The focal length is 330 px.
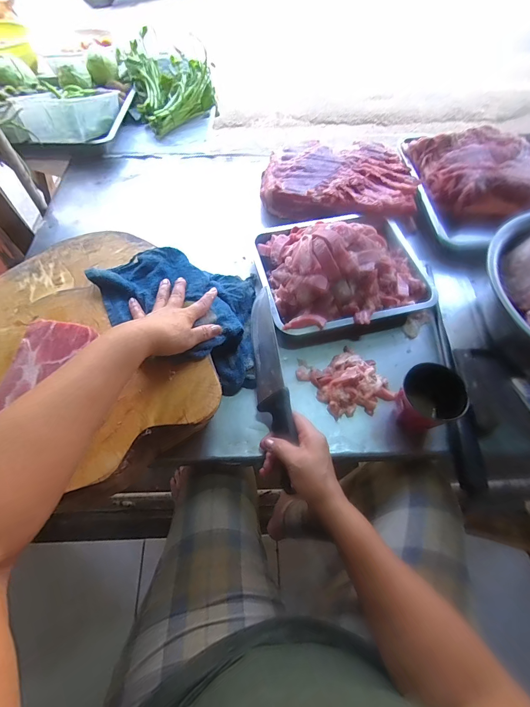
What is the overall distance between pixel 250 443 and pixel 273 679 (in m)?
0.248

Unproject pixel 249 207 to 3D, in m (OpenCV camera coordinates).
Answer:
(-0.036, -0.344, 0.774)

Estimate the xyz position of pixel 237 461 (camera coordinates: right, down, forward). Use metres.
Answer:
(-0.040, 0.157, 0.478)

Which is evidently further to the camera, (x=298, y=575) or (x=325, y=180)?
(x=298, y=575)

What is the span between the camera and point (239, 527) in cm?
46.1

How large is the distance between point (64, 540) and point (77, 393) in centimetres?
99.6

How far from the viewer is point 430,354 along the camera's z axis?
1.857 feet

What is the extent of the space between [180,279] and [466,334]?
50.1cm

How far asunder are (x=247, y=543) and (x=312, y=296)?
0.389 m

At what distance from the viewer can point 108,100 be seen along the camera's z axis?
81.9cm

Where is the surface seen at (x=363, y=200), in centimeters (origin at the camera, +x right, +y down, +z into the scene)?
(20.5, -32.1, 68.8)

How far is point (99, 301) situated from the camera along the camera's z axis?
488 mm

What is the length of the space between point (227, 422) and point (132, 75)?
1.040 meters

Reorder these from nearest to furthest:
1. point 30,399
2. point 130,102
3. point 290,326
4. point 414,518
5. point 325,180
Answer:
point 30,399 < point 414,518 < point 290,326 < point 325,180 < point 130,102

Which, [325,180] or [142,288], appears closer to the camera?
[142,288]

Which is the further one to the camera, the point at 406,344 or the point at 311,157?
the point at 311,157

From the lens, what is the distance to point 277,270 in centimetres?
60.1

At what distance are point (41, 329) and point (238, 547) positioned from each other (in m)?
0.380

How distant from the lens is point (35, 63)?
1022 mm

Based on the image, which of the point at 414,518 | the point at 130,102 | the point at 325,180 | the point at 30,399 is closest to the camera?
the point at 30,399

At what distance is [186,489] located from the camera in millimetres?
499

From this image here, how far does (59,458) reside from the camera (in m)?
0.260

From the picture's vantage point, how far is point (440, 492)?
481mm
